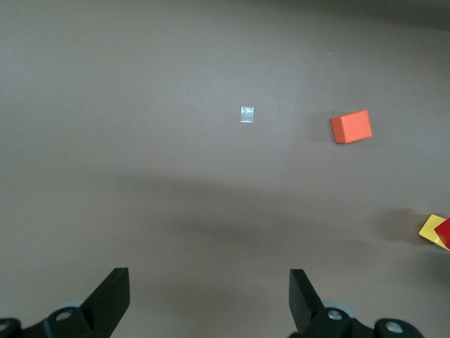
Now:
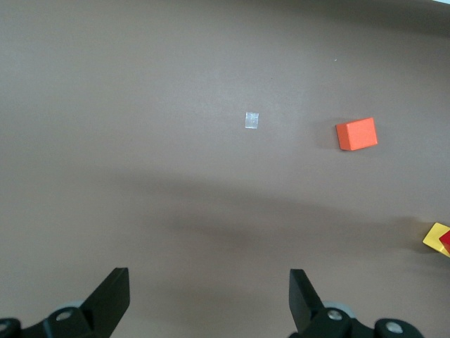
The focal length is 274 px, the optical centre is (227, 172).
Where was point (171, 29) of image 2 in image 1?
[166, 24]
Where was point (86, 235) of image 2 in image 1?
[85, 230]
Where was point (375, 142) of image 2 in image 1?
[370, 134]
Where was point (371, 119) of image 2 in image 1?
[365, 111]
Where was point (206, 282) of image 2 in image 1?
[204, 275]
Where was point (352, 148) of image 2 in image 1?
[347, 140]
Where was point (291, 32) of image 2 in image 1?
[285, 26]
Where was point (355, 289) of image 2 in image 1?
[352, 281]
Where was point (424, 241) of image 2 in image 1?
[420, 232]
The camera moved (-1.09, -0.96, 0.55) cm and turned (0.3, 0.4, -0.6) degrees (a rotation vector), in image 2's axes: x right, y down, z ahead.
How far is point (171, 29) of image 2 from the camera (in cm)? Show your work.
Match in image 1: (166, 24)
Lens distortion: small
Without the rotation = (166, 24) rotated by (-0.3, -0.4, 0.6) degrees = (166, 25)
Disparity in x = 166 - 171 = -5 px, too small to triangulate
Depth: about 50.2 cm
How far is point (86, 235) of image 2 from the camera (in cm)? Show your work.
Match in image 1: (85, 230)
Lens distortion: small
Without the rotation = (85, 230) rotated by (-0.3, -0.4, 0.6) degrees = (82, 230)
Disparity in y = 230 - 235 = -5 px, too small to triangulate
Depth: about 55.6 cm
